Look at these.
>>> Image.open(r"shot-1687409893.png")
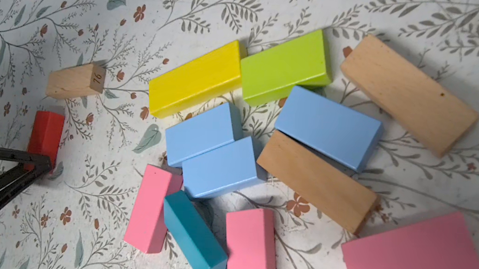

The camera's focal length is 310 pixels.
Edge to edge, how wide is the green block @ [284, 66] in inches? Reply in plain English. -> 1.3 inches, roughly.
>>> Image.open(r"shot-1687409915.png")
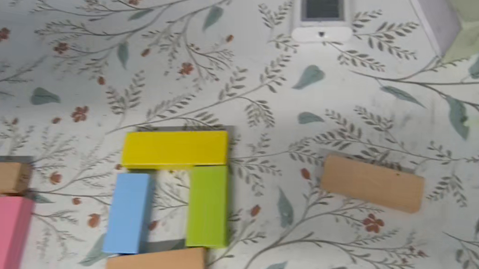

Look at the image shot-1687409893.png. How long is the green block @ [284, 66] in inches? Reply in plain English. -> Roughly 2.4 inches.
